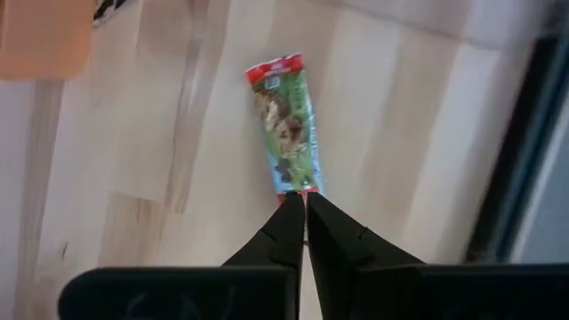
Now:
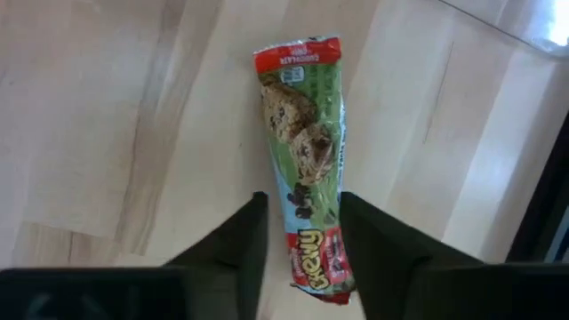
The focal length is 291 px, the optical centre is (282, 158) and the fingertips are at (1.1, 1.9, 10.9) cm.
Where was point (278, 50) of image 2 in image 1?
[262, 67]
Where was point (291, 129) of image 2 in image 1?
[274, 120]
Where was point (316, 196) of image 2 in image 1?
[294, 166]
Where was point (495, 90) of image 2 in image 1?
[445, 78]
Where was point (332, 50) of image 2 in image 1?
[298, 63]
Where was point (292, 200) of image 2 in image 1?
[278, 170]
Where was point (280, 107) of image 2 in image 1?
[266, 105]
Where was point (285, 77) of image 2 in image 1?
[268, 85]
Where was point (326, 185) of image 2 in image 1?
[301, 158]
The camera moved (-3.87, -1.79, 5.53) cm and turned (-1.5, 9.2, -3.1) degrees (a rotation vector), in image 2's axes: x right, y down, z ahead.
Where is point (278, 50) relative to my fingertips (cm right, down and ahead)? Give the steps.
In image 1: (262, 67)
Lens distortion: small
Without the rotation = (262, 67) rotated by (1.5, -9.2, 3.1) degrees = (219, 54)
Shift in x = 219 - 278 = -59 px
Pixels from centre = 219 - 282 = -63 px
Depth = (focal length * move right - pixels from centre * move ahead) / shift = (291 * (-3.87) - (-63) * 5.53) / (-59) = (-1126.17 - (-348.39)) / (-59) = -777.78 / (-59) = 13.2 cm
Right of the camera = (x - centre x) * depth / focal length = (278 - 282) * 13.2 / 291 = -0.2 cm
Down from the camera = (y - centre y) * depth / focal length = (50 - 158) * 13.2 / 291 = -4.9 cm
Offset = (right, down, depth) - fingertips = (-0.2, -4.9, 13.2) - (1.1, 1.9, 10.9) = (-1.3, -6.8, 2.3) cm
Between the fingers? no
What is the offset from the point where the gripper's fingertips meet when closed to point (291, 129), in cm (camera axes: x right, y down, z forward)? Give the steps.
In image 1: (274, 120)
Lens distortion: small
Without the rotation = (274, 120) rotated by (1.5, -9.2, 3.1) degrees = (229, 110)
Shift in x = 229 - 291 = -62 px
Pixels from centre = 229 - 282 = -53 px
Depth = (focal length * move right - pixels from centre * move ahead) / shift = (291 * (-3.87) - (-53) * 5.53) / (-62) = (-1126.17 - (-293.09)) / (-62) = -833.08 / (-62) = 13.4 cm
Right of the camera = (x - centre x) * depth / focal length = (291 - 282) * 13.4 / 291 = 0.4 cm
Down from the camera = (y - centre y) * depth / focal length = (129 - 158) * 13.4 / 291 = -1.3 cm
Offset = (right, down, depth) - fingertips = (0.4, -1.3, 13.4) - (1.1, 1.9, 10.9) = (-0.7, -3.2, 2.5) cm
Between the fingers? no
